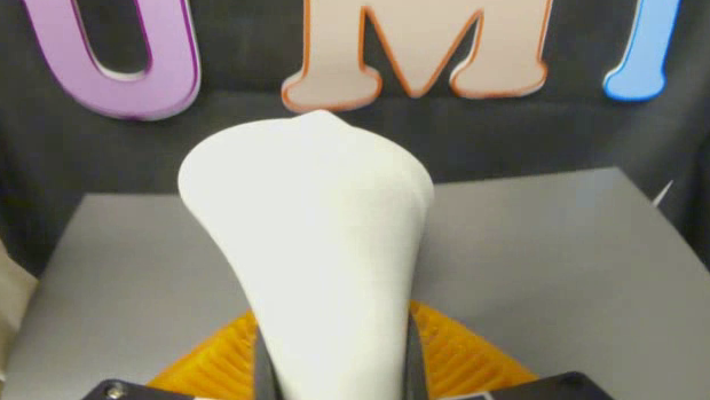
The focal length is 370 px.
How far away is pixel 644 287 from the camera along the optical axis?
0.25 meters

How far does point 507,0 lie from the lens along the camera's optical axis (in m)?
0.31

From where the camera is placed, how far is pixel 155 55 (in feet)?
1.07

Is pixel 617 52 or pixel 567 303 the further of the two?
pixel 617 52

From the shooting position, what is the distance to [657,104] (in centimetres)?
44.2

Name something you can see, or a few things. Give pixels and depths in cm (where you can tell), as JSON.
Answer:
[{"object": "grey table", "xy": [577, 269], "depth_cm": 28.0}, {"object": "white garment steamer", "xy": [315, 246]}]

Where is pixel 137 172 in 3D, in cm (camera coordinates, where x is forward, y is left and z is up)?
(44.9, 30.1, 3.5)

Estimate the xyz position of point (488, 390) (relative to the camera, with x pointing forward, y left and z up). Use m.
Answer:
(0.081, -0.035, -0.060)

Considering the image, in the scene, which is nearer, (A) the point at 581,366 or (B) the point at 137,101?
(A) the point at 581,366

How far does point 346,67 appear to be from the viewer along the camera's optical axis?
1.194 ft

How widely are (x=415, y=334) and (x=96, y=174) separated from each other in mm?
520

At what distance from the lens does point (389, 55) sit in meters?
0.36

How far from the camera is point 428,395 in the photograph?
83 mm

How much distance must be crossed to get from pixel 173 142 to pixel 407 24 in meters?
0.32

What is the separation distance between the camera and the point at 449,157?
0.48 m

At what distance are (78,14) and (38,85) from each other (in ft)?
0.44

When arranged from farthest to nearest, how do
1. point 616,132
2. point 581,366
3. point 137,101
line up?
point 616,132
point 137,101
point 581,366

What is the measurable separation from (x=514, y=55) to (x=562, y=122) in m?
0.15
